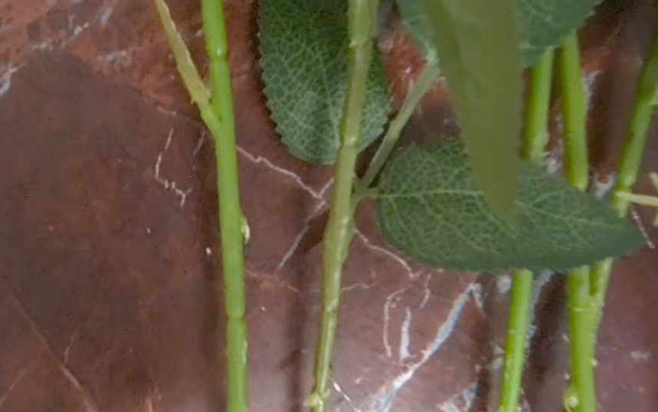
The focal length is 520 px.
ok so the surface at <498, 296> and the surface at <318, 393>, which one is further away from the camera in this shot The surface at <498, 296>.
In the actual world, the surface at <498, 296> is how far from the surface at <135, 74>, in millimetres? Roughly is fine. 111 mm.
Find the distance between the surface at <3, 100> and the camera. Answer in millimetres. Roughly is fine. 110 mm.
